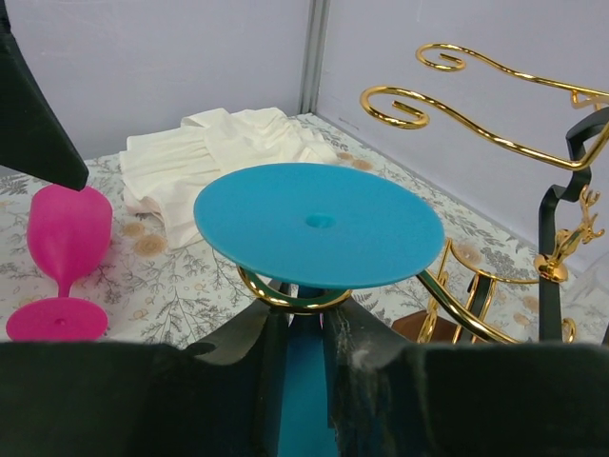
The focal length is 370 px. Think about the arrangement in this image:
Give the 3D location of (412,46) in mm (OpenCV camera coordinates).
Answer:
(180, -322, 637)

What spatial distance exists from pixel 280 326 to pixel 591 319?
0.526 metres

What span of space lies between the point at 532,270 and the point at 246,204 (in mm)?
531

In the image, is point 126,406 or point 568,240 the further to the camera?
point 568,240

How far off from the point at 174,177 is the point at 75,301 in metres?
0.228

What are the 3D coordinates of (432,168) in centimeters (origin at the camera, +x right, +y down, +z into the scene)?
(23.2, -11.9, 69.2)

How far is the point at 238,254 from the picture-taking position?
0.317 feet

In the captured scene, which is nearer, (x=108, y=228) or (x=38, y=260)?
(x=38, y=260)

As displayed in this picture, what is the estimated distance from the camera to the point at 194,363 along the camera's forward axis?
0.125ft

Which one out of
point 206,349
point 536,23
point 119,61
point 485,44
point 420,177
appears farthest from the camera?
point 420,177

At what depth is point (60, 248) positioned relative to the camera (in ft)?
1.205

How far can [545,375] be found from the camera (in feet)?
0.106

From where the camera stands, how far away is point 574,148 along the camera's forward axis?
24.1 centimetres

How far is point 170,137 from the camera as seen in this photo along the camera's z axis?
60.4 cm

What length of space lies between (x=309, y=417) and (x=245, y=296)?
313 millimetres

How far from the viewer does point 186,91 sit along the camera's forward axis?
68.6 cm

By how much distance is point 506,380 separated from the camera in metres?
0.032
